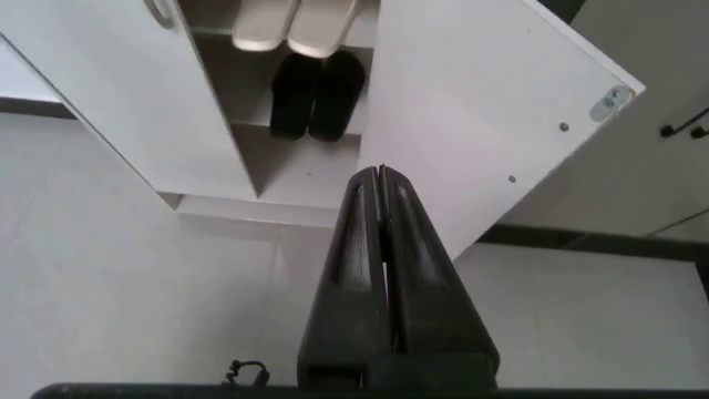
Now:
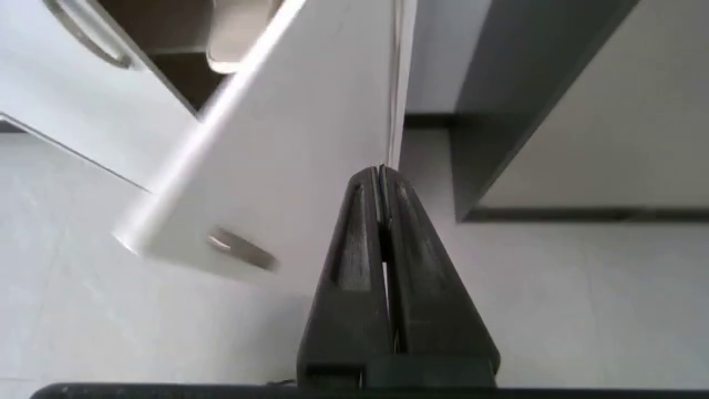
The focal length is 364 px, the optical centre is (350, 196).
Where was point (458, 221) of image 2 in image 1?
hidden
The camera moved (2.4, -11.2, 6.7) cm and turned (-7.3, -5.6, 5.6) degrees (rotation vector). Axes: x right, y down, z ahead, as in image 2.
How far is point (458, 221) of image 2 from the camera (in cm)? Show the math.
In image 1: hidden, so can't triangulate
Depth by eye: about 102.7 cm
